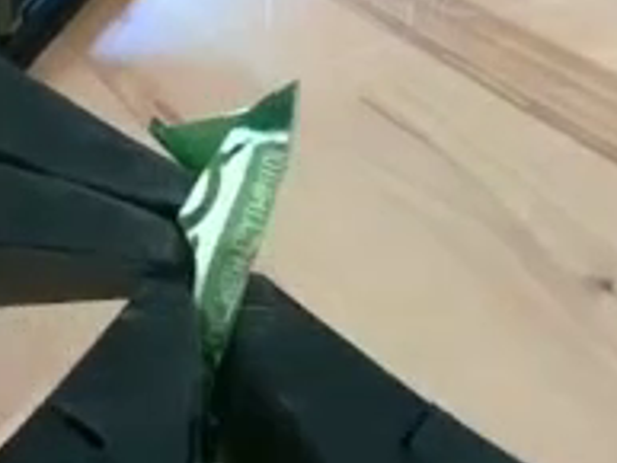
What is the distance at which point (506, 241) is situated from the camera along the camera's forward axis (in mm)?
328

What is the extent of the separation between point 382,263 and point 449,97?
65 millimetres

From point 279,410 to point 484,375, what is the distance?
23.4 centimetres

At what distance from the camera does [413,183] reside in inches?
14.15

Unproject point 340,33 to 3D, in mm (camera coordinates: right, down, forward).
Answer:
(11, -79, 421)

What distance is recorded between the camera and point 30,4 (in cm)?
55.0

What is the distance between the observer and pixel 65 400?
0.076m

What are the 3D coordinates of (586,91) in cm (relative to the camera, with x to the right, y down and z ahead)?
(8.2, -4.4, 34.0)

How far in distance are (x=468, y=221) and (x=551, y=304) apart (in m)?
0.042

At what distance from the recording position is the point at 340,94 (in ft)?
1.317

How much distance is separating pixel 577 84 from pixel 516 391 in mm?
102

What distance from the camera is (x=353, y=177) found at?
0.376 meters

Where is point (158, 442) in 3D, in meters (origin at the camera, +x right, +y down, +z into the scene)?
(-0.010, 0.014, 0.071)

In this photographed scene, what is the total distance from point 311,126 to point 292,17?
6.6 cm

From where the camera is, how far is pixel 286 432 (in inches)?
3.11

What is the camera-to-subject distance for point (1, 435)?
409 mm

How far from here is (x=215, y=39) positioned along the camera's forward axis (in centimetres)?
46.8
